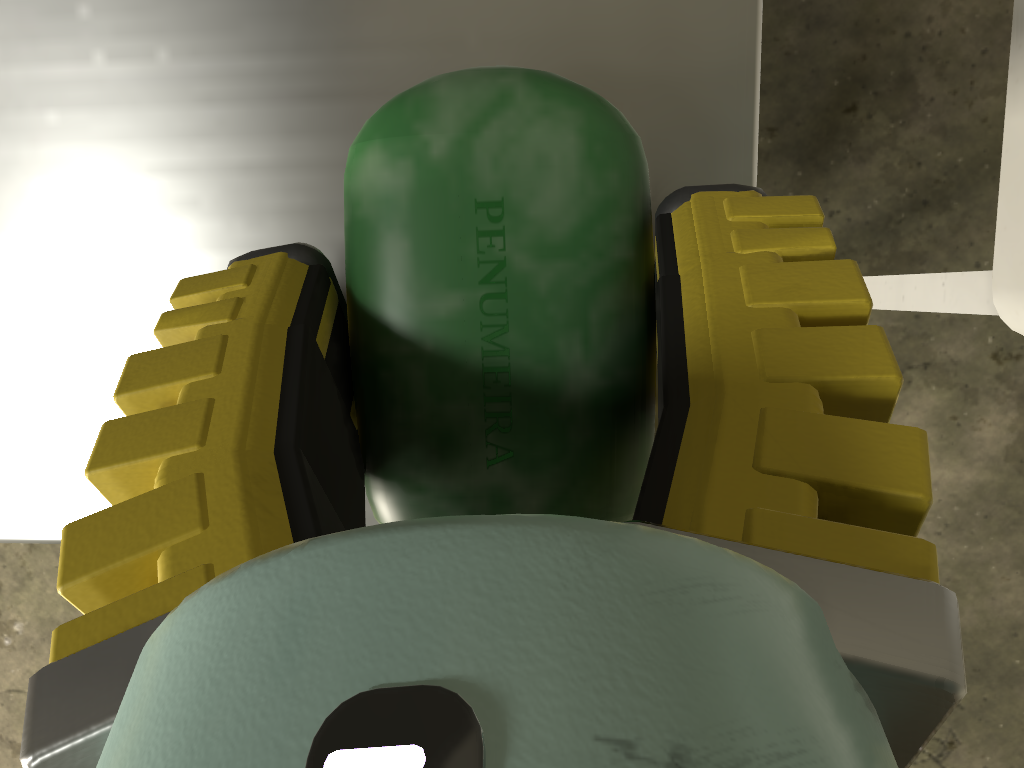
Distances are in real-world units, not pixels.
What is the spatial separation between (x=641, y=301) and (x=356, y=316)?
0.05 metres

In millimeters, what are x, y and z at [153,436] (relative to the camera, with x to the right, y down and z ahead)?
(-44, 6, 84)

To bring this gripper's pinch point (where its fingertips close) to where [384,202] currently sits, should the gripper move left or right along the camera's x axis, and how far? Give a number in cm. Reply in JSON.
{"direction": "left", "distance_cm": 1.8}

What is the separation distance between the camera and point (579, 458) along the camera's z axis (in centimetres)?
11.1

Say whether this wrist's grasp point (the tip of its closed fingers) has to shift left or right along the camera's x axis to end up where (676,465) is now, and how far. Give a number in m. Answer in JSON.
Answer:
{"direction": "right", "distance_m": 0.020}

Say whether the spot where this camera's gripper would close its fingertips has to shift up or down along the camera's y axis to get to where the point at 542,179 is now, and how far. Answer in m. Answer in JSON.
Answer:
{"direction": "up", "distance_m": 0.021}

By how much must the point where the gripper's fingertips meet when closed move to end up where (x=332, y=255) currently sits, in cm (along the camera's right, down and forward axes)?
(-3.4, -1.6, 2.0)

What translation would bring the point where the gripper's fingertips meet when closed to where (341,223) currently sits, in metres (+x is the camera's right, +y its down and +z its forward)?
(-0.032, -0.022, 0.019)

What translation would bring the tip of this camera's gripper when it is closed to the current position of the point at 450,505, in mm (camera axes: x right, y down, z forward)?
(-8, 30, -6)

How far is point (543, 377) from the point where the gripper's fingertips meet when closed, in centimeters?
1.5

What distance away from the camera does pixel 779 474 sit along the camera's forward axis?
0.07 metres

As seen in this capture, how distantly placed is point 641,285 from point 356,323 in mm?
47

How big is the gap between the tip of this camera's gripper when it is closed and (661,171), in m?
0.05

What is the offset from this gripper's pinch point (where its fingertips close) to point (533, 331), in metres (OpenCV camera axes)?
(0.006, 0.002, -0.010)

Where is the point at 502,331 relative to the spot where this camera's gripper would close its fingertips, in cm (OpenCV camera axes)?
(0.1, 0.2, -1.1)

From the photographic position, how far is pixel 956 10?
2.924 feet

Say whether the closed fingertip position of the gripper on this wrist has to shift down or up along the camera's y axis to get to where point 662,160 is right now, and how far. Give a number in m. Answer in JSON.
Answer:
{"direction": "up", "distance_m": 0.033}

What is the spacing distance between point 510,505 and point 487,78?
0.07 metres

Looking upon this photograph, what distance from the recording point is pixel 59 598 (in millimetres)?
1097

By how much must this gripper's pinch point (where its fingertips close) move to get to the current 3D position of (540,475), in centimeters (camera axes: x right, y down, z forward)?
(0.7, 2.5, -0.7)
